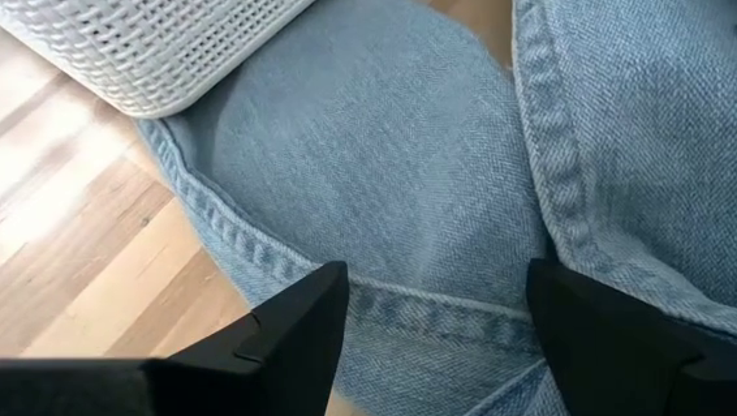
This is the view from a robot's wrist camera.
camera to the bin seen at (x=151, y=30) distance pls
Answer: Roughly 15cm.
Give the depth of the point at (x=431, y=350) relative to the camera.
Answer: It's about 12cm away.
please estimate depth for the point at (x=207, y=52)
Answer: Its depth is about 17cm.
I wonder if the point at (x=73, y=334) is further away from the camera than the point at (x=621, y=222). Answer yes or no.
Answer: Yes
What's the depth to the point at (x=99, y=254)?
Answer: The depth is 17cm.
